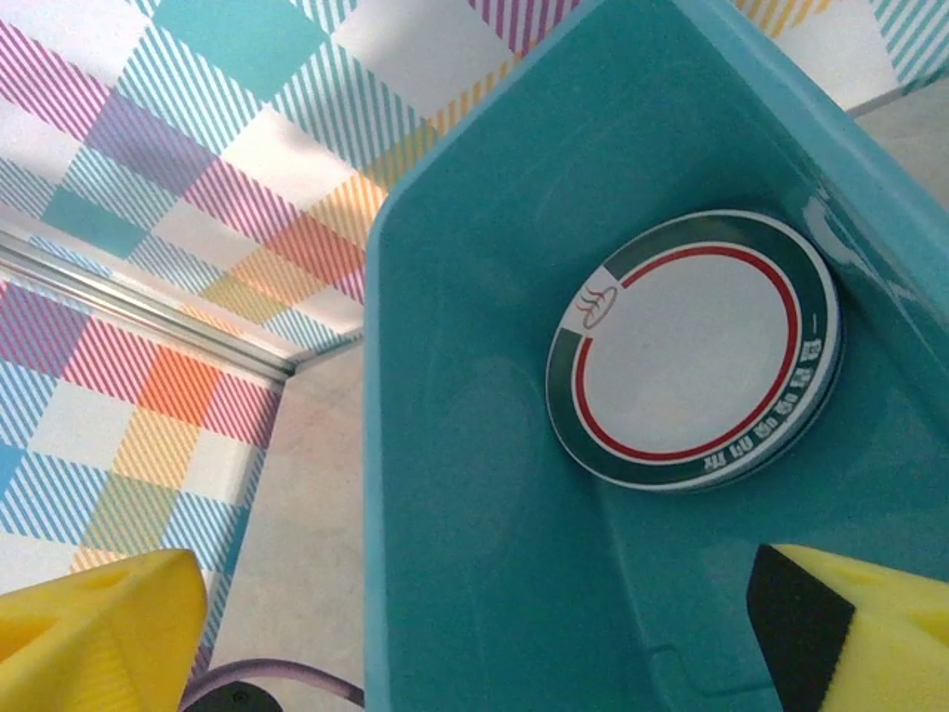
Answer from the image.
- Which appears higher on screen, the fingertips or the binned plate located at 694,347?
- the binned plate located at 694,347
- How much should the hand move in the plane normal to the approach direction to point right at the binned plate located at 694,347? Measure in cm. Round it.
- 14 centimeters to the right; 8 centimeters down
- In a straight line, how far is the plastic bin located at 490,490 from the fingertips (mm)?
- 225 millimeters
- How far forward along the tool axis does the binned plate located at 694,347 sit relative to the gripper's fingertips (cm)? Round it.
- 25 centimeters
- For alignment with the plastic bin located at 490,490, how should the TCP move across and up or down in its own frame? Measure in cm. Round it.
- 1 centimeter to the right; 13 centimeters down
